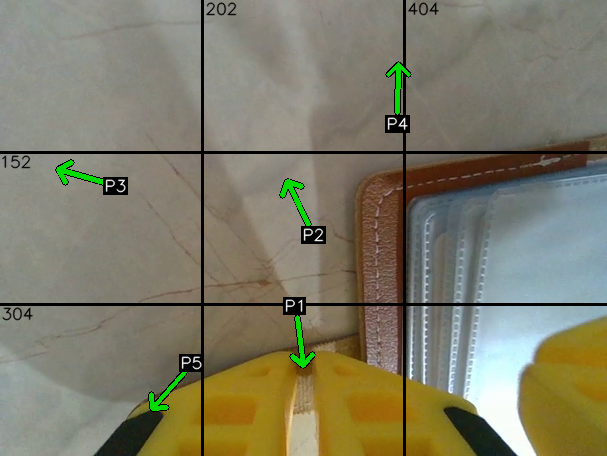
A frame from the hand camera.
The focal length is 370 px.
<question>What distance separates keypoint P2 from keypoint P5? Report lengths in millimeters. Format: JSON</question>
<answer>{"estimate_mm": 48}</answer>
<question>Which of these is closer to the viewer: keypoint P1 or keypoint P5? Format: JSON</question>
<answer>{"estimate": "keypoint P5"}</answer>
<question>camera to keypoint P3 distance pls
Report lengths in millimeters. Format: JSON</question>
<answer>{"estimate_mm": 65}</answer>
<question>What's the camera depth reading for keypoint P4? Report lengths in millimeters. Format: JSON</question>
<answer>{"estimate_mm": 72}</answer>
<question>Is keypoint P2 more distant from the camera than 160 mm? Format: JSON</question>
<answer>{"estimate": false}</answer>
